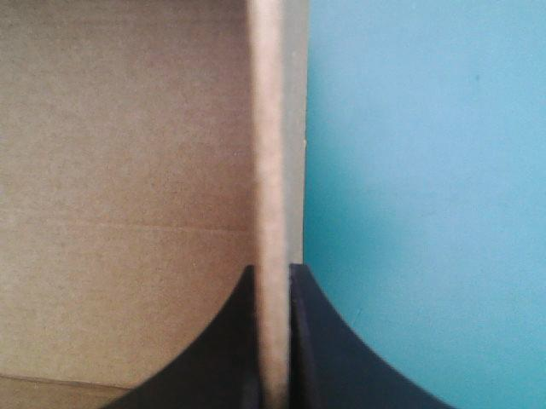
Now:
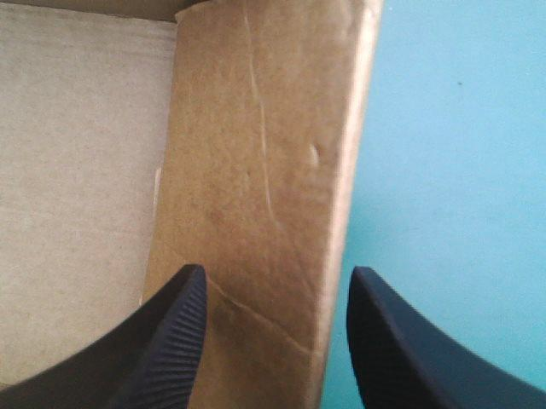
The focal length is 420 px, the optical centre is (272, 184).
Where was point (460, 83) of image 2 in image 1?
[479, 74]
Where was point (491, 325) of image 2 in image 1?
[506, 303]
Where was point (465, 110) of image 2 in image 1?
[484, 99]
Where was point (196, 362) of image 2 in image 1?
on the gripper
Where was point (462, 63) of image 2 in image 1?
[482, 55]
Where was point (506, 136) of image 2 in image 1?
[523, 124]
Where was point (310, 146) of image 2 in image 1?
moved
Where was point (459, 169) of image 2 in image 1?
[477, 153]
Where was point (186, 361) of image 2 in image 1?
on the gripper
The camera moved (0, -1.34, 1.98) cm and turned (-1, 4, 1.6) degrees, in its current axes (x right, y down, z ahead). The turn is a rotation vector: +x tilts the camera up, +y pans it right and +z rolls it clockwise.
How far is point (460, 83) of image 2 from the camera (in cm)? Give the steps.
Match in image 1: (479, 74)
Lens distortion: small
With the camera's turn undone = (479, 74) rotated by (1, -4, -1.6) degrees = (441, 64)
Shift in x = 441 - 460 = -19 px
Pixels from centre = 441 - 272 = 169 px
Depth = (focal length * move right - pixels from centre * move ahead) / shift = (420 * 0 - 169 * 1.98) / (-19) = (0 - 334.62) / (-19) = -334.62 / (-19) = 17.6 cm
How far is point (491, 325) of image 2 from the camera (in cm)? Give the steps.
Match in image 1: (506, 303)
Lens distortion: small
With the camera's turn undone = (506, 303) rotated by (1, -4, -1.6) degrees = (471, 285)
Shift in y = 285 - 325 = -40 px
Pixels from centre = 285 - 184 = 101 px
Depth = (focal length * move down - pixels from centre * move ahead) / shift = (420 * (-1.34) - 101 * 1.98) / (-40) = (-562.8 - 199.98) / (-40) = -762.78 / (-40) = 19.1 cm
